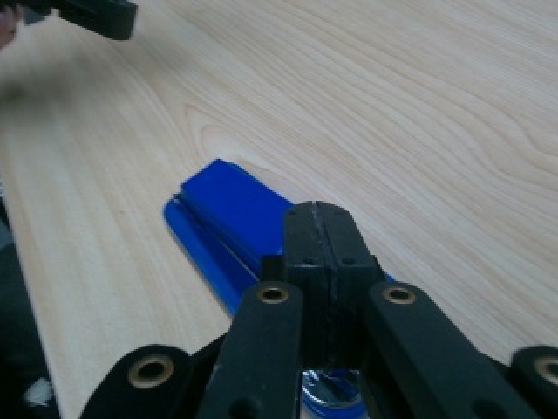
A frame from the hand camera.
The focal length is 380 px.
From pixel (253, 318) to the stapler at (231, 213) it is eleven centimetres.
The distance from the camera to pixel (332, 358) is eight centimetres.
The image puts the stapler at (231, 213) at a depth of seventeen centimetres.
The distance between the lens and pixel (546, 341) is fourteen centimetres.
From the camera's viewpoint, the closer of pixel (253, 318) and pixel (377, 93) is pixel (253, 318).
Looking at pixel (23, 44) and pixel (180, 96), what sits nearer the lens is pixel (180, 96).
In camera coordinates, pixel (541, 151) has a depth of nineteen centimetres.
Measured point to point, pixel (546, 341) and pixel (541, 151) are ten centimetres apart.
